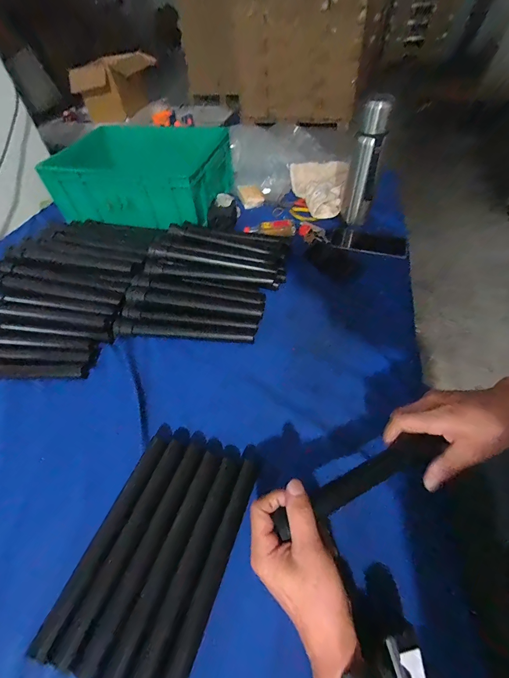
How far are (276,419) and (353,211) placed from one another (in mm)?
554

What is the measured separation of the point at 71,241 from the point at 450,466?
753mm

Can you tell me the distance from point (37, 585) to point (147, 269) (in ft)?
1.59

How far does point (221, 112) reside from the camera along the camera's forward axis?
1463mm

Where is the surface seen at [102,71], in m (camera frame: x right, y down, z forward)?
(-0.640, -1.131, 1.276)

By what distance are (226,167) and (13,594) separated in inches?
36.92

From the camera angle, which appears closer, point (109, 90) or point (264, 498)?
point (264, 498)

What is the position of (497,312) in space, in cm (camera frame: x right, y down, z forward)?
(118.4, -12.9, 147.4)

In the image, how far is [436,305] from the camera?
4.912ft

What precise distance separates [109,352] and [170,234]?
26.9cm

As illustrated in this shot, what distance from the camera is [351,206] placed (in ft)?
2.40

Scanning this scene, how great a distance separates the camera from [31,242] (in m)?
0.62

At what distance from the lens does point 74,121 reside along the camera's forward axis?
59.73 inches

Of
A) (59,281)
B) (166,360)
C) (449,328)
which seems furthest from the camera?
(449,328)

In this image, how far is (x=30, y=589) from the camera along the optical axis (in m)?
0.33

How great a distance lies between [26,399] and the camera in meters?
0.48

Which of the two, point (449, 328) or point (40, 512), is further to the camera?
point (449, 328)

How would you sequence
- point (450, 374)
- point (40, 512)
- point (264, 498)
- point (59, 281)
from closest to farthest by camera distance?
point (264, 498)
point (40, 512)
point (59, 281)
point (450, 374)

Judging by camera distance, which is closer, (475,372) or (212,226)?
(212,226)

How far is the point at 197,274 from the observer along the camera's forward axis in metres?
0.59

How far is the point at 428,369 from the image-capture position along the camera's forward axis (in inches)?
50.58

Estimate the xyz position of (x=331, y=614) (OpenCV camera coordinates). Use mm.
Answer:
(63, 224, 246)
